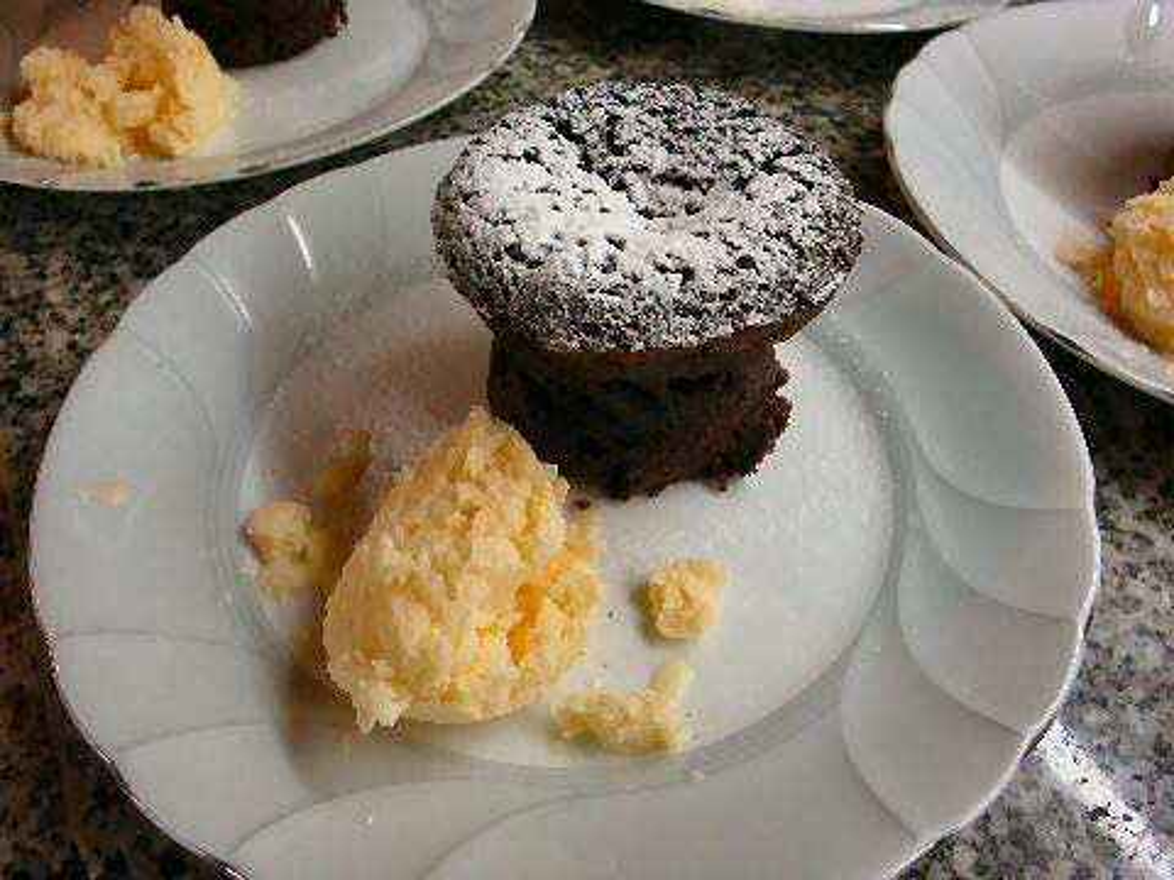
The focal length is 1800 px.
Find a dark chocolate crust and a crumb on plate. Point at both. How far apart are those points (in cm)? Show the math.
Dark chocolate crust: at (644, 221), depth ≈ 34.5 cm
Crumb on plate: at (629, 715), depth ≈ 31.6 cm
Gap across the image ≈ 9.0 cm
Depth gap = 34.5 − 31.6 = 2.9 cm
Total distance = √(gap across the image² + depth gap²) = √(9.0² + 2.9²) = 9.5 cm
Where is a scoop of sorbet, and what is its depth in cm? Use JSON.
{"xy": [463, 585], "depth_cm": 31.4}
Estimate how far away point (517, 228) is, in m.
0.338
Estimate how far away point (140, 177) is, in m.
0.419
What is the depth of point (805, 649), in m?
0.335
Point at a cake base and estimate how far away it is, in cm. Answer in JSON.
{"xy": [642, 411], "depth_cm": 35.2}
